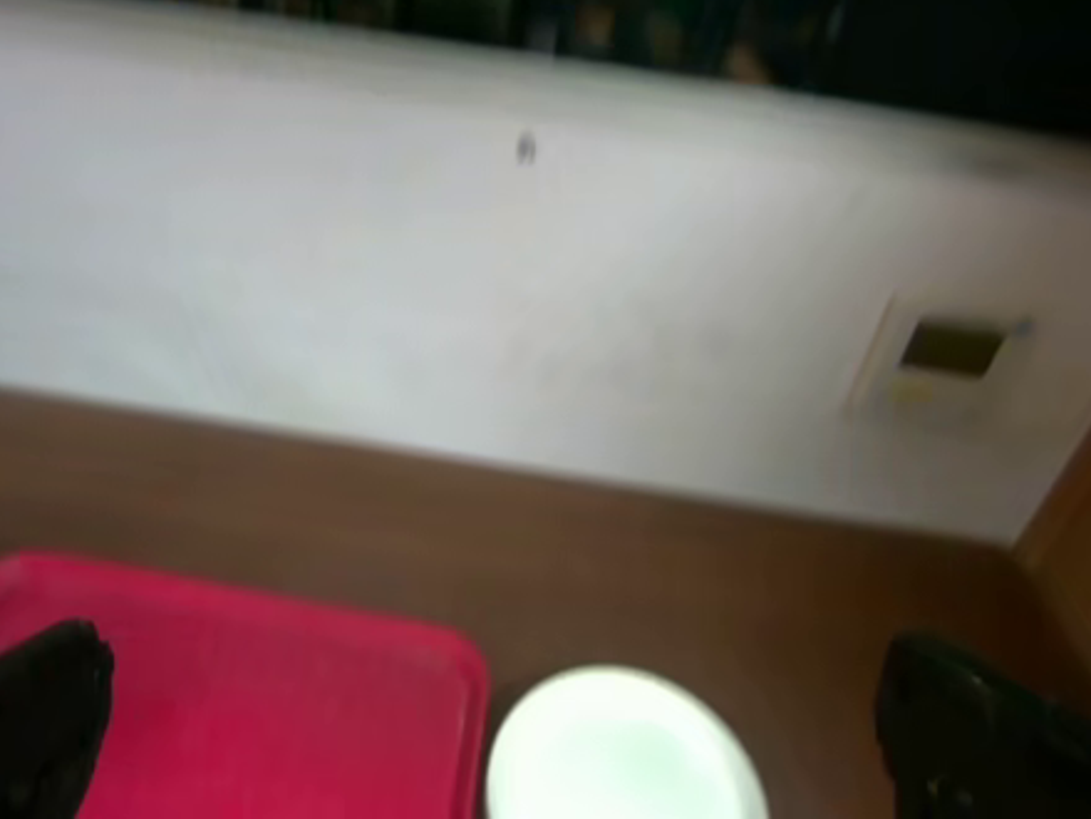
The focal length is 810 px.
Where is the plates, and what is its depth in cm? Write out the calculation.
Location: (621, 753)
Edges: (494, 742), (737, 742)
Span in the image = 737 - 494 = 243 px
True span ≈ 17.9 cm
Distance from the camera = focal length * true span / span in the image = 810 * 17.9 / 243 = 59.7 cm
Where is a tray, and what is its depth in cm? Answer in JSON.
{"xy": [276, 696], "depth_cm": 58.8}
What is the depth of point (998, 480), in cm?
81.4
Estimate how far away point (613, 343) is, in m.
0.767
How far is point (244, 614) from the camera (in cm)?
63.8
